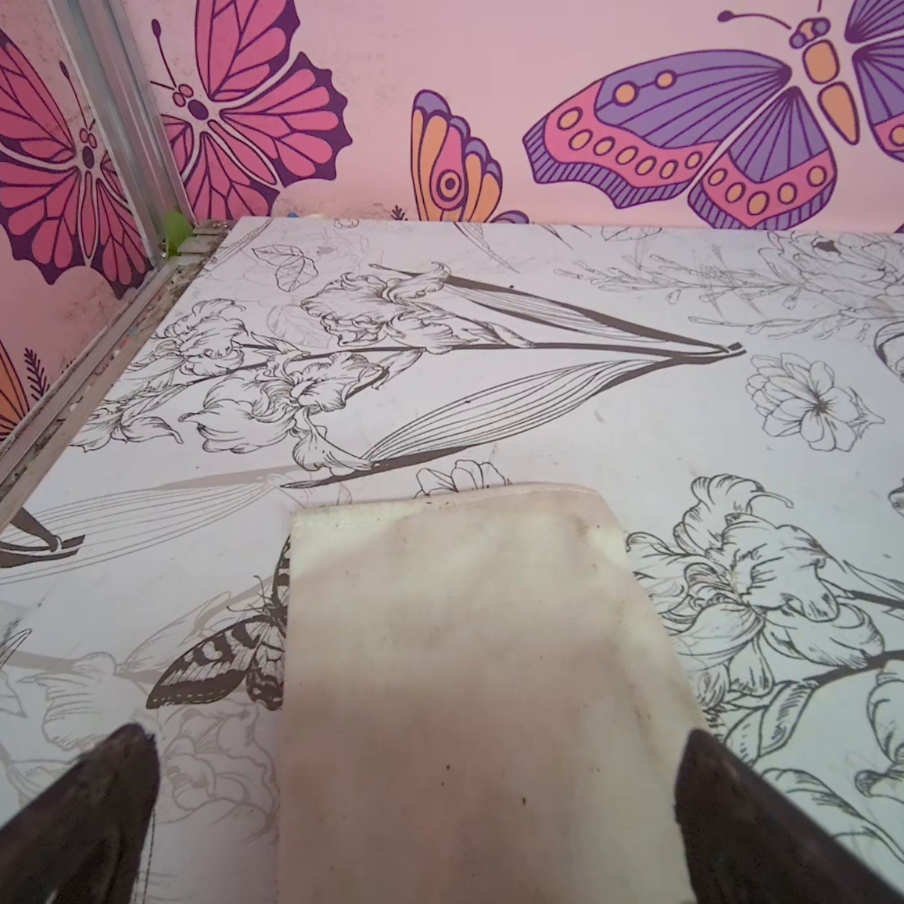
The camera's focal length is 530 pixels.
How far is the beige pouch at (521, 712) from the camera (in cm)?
16.0
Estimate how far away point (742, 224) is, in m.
0.39
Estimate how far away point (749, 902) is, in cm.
7.9
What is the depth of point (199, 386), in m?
0.28
